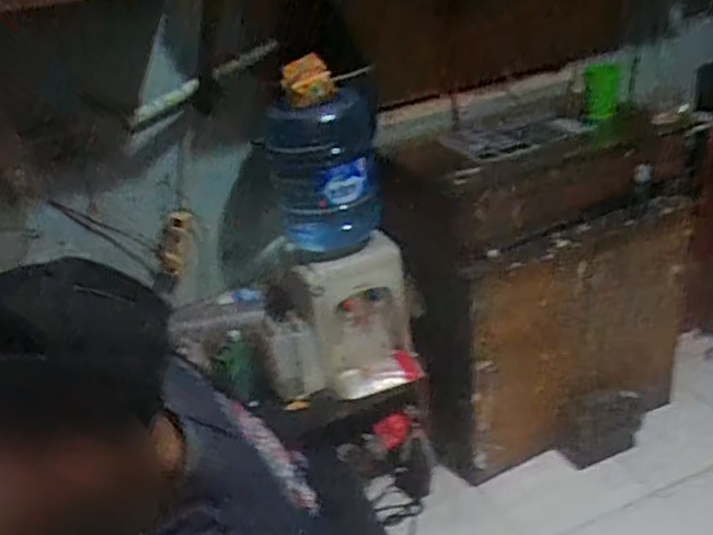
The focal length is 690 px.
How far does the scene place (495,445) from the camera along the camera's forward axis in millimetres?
2007

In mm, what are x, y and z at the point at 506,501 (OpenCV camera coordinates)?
(404, 633, 1890)

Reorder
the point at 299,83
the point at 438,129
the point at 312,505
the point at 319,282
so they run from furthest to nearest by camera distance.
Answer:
the point at 438,129
the point at 319,282
the point at 299,83
the point at 312,505

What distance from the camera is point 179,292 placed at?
6.449 feet

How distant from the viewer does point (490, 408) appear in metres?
1.946

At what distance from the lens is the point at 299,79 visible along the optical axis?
1.562 m

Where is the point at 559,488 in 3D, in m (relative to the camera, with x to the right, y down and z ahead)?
(0.550, 0.602, 1.914)

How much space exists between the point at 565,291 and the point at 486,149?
0.407m

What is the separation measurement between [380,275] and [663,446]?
95.1cm

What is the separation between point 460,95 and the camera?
1959 mm

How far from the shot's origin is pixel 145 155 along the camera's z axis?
1.743 meters

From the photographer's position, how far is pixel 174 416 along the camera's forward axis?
2.438 feet

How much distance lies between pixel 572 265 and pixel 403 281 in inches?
16.76

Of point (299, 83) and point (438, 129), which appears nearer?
point (299, 83)

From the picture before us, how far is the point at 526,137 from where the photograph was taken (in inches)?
75.27

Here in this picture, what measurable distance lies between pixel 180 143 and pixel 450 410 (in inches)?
41.16

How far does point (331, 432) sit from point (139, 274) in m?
0.700

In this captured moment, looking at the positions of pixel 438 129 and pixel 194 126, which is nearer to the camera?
pixel 194 126

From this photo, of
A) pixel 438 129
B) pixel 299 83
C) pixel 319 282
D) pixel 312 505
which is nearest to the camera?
pixel 312 505

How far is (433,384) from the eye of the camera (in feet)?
6.309

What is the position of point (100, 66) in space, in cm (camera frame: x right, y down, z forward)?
(-57.4, -45.1, 150.4)

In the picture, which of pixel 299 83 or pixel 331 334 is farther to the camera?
pixel 331 334

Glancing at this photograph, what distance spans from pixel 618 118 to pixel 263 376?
3.804 ft
